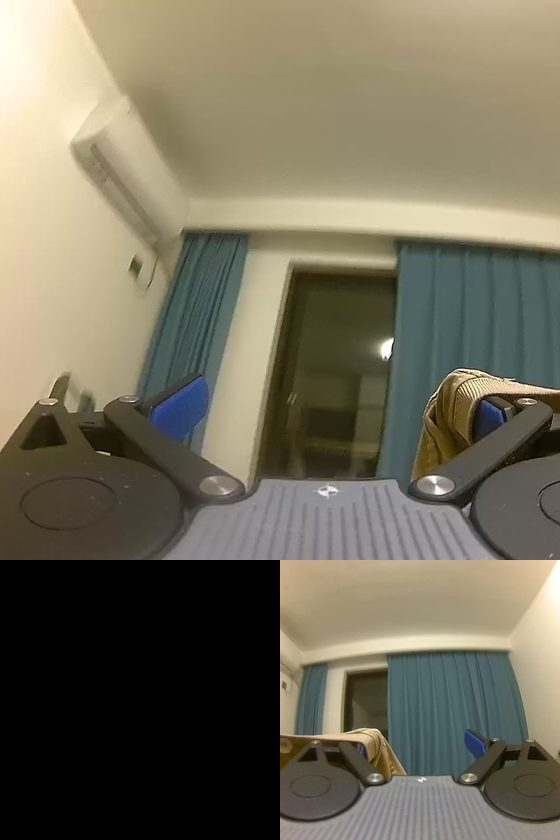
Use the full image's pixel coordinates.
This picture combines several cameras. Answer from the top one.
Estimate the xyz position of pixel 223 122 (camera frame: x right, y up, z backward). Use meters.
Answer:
(-0.300, 0.777, -1.705)

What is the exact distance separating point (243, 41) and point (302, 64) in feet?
0.868

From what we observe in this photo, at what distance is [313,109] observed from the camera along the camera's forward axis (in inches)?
61.00

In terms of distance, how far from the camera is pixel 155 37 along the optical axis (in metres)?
1.279

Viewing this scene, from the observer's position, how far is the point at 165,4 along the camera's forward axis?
112.7 cm

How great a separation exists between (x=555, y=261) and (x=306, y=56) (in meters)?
1.785

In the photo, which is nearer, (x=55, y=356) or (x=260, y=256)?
(x=55, y=356)

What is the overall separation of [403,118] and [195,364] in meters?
1.651

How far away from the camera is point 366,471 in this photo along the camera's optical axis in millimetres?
1689

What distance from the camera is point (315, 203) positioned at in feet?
6.931

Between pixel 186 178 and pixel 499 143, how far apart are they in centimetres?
174.3

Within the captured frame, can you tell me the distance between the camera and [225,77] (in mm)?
1455

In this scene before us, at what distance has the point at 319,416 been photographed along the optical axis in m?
1.928

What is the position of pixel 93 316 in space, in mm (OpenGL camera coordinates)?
(-919, -172, -1640)

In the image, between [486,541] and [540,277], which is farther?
[540,277]

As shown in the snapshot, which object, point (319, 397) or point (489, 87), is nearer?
point (489, 87)

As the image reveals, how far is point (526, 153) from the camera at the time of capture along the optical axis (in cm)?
141.4
